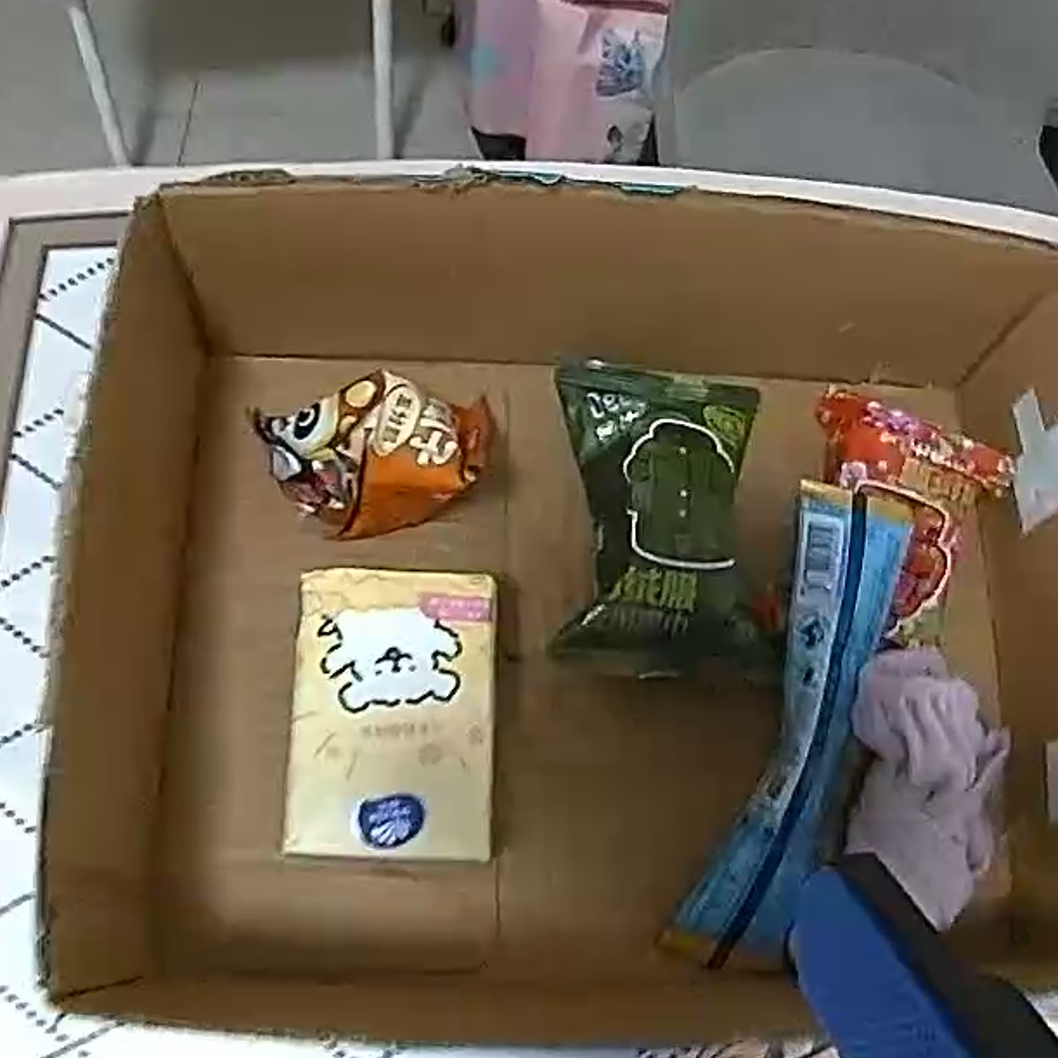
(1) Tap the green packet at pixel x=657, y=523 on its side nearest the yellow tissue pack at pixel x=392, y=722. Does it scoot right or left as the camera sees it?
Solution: right
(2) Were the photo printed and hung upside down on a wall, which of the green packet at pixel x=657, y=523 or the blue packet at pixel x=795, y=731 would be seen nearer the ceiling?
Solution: the blue packet
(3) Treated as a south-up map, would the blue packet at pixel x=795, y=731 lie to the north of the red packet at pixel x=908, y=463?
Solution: yes
